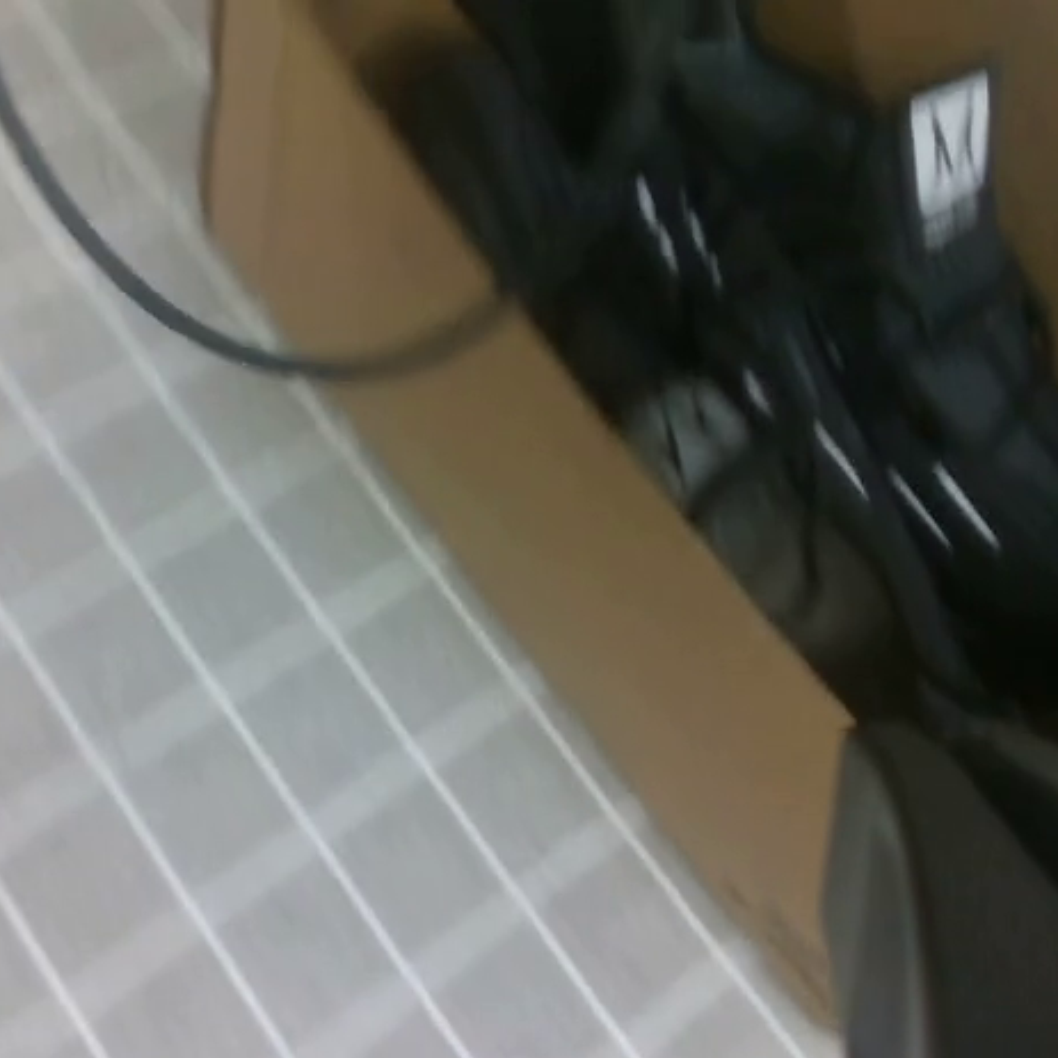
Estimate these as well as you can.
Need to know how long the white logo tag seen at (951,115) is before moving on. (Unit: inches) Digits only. 1.6
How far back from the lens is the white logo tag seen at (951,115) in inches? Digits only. 15.0
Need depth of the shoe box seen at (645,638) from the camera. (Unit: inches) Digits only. 14.0
